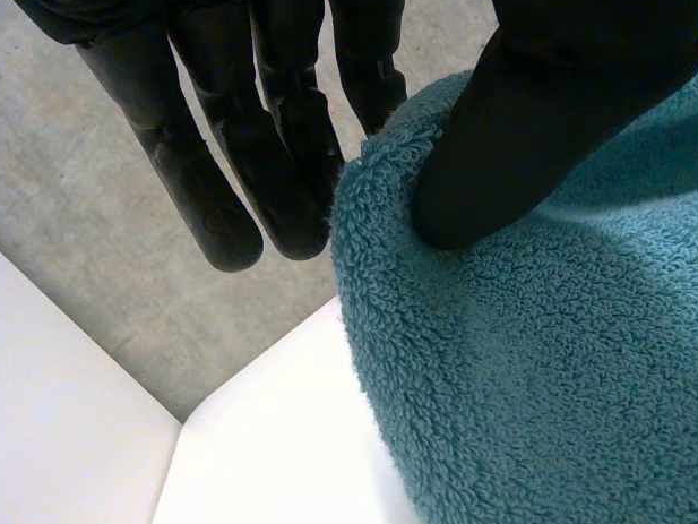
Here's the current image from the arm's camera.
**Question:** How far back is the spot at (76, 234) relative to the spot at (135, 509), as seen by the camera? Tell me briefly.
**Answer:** Looks like 122 millimeters.

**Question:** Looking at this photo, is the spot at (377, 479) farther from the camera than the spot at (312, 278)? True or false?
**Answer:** False

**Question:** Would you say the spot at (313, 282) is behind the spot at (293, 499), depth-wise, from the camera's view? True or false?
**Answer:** True

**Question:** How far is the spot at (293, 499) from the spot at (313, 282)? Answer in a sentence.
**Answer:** I'd say 345 millimeters.

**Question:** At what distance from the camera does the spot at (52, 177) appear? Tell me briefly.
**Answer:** Looks like 550 millimeters.

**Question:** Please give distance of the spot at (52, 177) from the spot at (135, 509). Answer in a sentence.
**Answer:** It comes to 402 millimeters.

